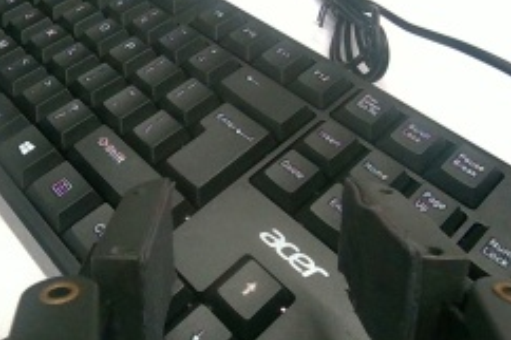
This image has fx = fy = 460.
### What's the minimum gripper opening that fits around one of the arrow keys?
1.6 cm

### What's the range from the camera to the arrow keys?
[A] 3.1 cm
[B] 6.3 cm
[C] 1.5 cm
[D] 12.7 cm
D

